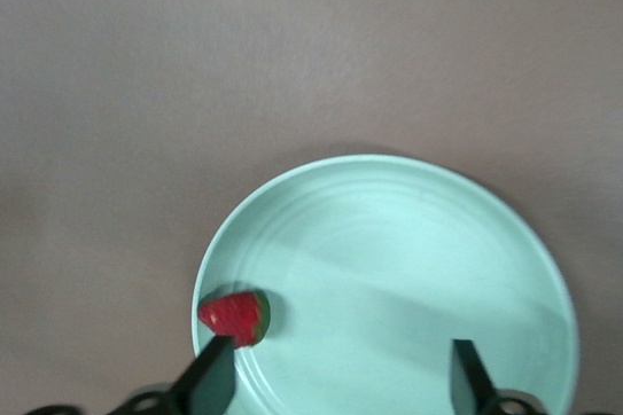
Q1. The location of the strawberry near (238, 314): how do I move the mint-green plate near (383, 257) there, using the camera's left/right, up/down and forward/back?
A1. Left: 7.9 cm, down: 3.1 cm and back: 0.0 cm.

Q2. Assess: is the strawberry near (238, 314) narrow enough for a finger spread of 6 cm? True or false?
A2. True.

